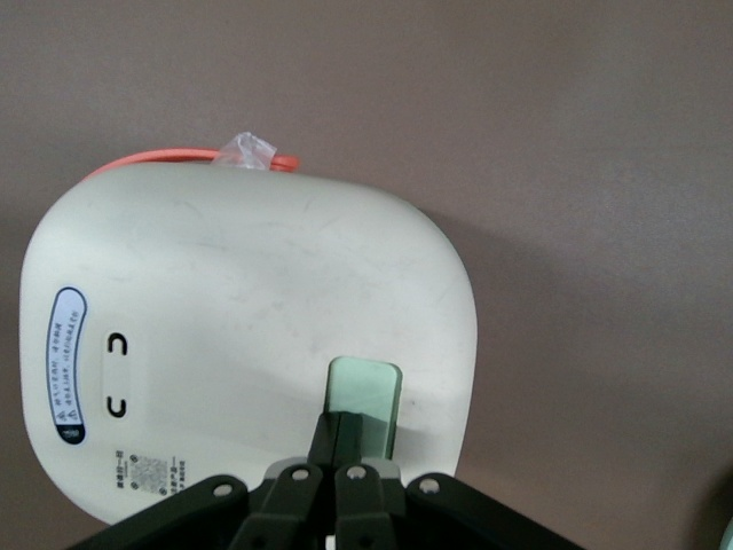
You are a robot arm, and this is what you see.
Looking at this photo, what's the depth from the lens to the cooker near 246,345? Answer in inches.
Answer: 6.1in
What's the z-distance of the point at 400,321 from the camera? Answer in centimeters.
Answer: 15.3cm
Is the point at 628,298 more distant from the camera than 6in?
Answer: Yes
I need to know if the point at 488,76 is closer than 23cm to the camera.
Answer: No
